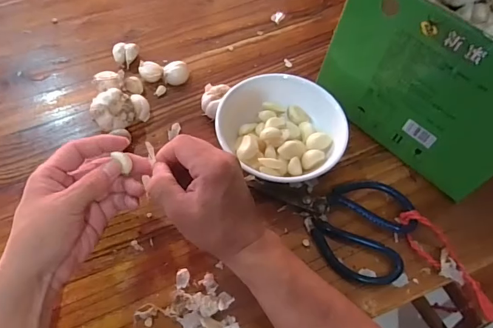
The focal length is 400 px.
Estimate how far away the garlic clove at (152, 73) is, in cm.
53.7
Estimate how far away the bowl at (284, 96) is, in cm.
47.6
